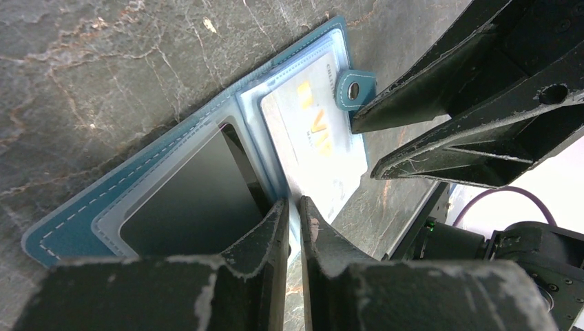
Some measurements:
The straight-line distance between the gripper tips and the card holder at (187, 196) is 2.3 in.
